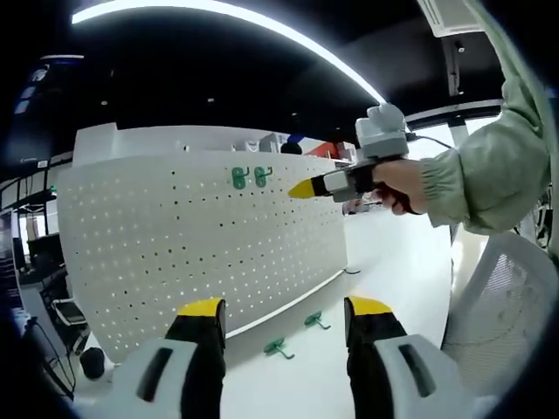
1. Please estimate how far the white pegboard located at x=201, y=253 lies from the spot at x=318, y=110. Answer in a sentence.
That's roughly 3672 mm.
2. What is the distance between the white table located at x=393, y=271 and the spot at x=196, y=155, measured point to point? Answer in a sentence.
It's about 590 mm.
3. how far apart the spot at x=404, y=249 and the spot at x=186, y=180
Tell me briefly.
Looks like 761 mm.
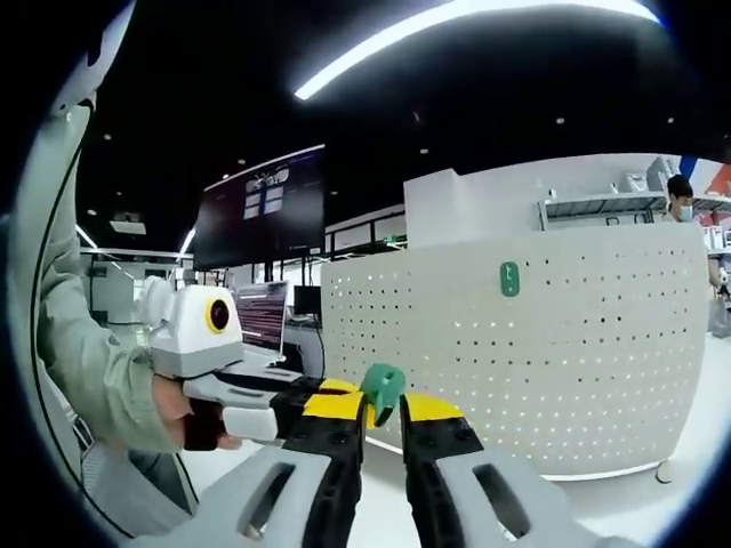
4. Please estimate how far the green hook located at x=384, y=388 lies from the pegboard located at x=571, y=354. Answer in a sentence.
That's roughly 256 mm.
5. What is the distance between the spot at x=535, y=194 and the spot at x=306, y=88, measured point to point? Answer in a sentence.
It's about 2491 mm.
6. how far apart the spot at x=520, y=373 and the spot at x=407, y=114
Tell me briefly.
Looks like 2576 mm.
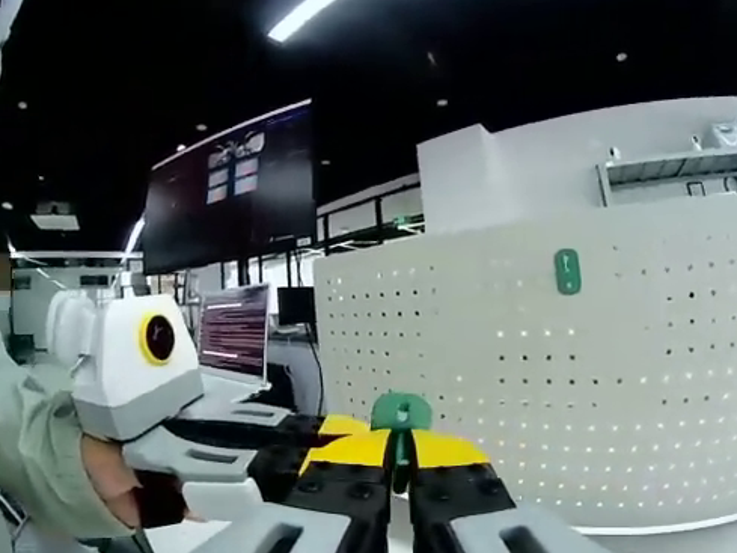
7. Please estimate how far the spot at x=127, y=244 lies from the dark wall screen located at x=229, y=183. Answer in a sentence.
That's roughly 5394 mm.
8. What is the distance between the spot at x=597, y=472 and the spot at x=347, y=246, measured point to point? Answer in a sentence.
It's about 4563 mm.
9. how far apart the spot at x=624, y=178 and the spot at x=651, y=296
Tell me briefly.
Looks like 2390 mm.
